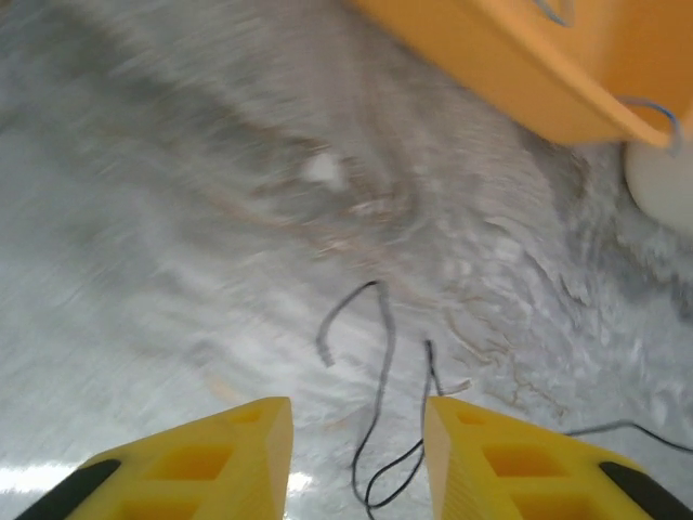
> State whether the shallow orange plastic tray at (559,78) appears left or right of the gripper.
Right for the shallow orange plastic tray at (559,78).
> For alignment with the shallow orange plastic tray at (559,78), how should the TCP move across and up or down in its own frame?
Go 0.088m right and 0.064m up.
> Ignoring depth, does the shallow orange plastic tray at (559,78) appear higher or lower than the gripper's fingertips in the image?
In the image, the shallow orange plastic tray at (559,78) appears higher than the gripper's fingertips.
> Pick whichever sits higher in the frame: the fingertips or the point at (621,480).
The fingertips are higher in the frame.
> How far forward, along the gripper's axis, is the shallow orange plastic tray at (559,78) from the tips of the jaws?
0.133m more.
